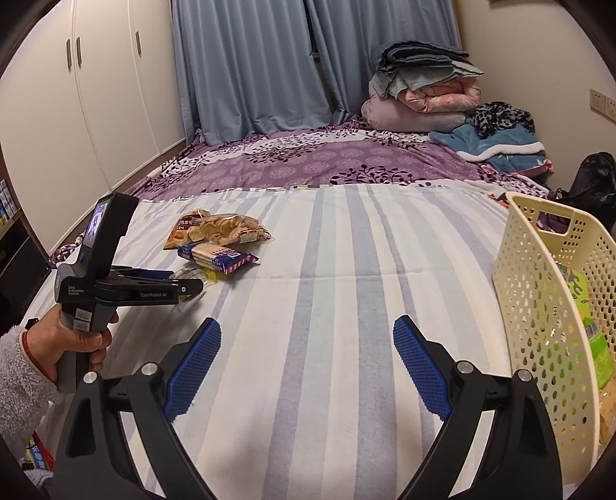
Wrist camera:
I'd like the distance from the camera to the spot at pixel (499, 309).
18.8 centimeters from the camera.
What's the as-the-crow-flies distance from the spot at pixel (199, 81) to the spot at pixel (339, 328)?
Approximately 160.6 centimeters.
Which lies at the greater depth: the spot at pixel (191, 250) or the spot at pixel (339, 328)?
The spot at pixel (191, 250), I'd say.
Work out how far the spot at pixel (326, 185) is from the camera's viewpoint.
I'd estimate 64.9 centimeters.
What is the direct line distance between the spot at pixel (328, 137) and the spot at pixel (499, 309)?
Around 109.2 centimeters, point to point.
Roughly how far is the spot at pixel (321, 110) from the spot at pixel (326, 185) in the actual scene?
Around 85.8 centimeters.
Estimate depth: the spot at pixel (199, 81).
The camera is 108.1 centimeters from the spot at pixel (199, 81).
